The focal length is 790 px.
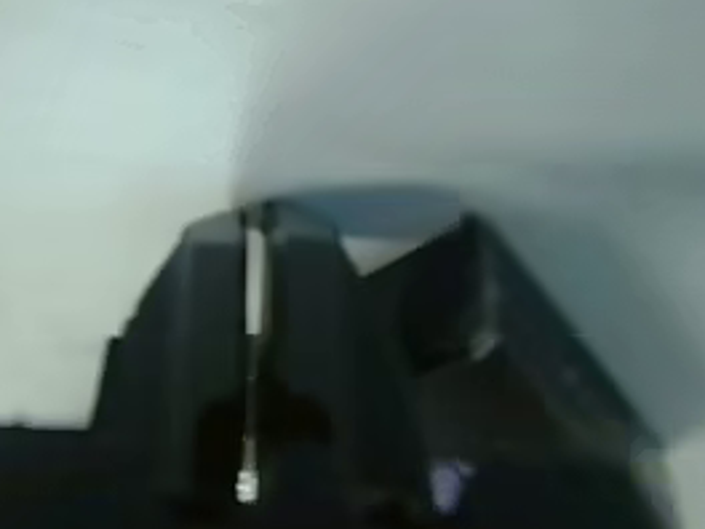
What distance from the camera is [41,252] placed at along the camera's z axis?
0.132 meters

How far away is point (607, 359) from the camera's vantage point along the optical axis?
0.129m

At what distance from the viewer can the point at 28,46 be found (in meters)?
0.111

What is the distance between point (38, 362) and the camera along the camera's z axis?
0.489ft

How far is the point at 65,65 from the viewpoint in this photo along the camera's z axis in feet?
0.365

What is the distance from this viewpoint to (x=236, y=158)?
116 millimetres

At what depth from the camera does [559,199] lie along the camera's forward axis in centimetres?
11.4

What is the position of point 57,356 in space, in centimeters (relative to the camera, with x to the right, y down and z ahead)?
(-5.7, 1.8, 14.7)

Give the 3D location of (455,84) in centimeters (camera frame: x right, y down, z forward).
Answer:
(1.3, -2.3, 10.7)

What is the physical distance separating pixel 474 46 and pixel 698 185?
1.37 inches

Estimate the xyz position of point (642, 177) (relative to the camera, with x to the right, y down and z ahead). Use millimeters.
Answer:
(38, -11, 111)

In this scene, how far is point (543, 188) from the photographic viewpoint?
11.3 centimetres

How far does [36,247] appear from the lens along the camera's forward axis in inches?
5.18
